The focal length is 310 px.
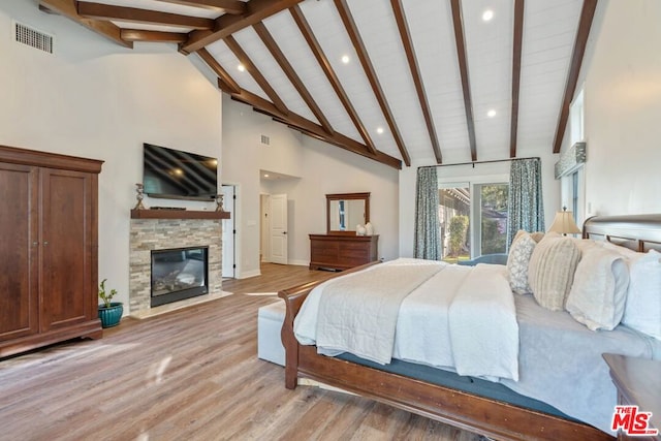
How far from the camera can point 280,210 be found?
28.3 ft

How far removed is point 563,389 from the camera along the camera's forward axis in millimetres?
1476

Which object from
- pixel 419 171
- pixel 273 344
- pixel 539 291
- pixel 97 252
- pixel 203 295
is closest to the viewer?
pixel 539 291

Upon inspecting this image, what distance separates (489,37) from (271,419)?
451 cm

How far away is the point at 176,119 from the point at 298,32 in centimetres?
215

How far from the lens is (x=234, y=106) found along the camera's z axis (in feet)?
20.5

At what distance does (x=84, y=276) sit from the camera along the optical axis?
10.2 feet

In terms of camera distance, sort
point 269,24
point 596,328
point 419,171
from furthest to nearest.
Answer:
point 419,171 → point 269,24 → point 596,328

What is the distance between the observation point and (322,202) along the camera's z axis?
8.08 meters

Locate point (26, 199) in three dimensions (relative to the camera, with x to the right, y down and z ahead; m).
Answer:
(-2.71, -0.18, 2.74)

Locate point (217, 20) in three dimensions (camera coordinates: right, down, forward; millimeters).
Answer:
(-1465, -2596, 3990)

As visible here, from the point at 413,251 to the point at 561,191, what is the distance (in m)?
2.85

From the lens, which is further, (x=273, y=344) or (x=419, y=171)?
(x=419, y=171)

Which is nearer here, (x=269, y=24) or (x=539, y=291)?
(x=539, y=291)

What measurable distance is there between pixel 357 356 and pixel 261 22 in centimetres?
413

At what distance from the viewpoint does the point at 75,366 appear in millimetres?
2613

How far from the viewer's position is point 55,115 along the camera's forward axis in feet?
10.9

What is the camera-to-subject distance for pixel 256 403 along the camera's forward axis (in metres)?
2.11

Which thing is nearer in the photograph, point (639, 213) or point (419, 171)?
point (639, 213)

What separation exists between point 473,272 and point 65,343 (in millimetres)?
3978

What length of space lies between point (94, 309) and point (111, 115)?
7.62 ft

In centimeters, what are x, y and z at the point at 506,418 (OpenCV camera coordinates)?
(92, 104, 161)

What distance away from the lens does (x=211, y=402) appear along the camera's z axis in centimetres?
212
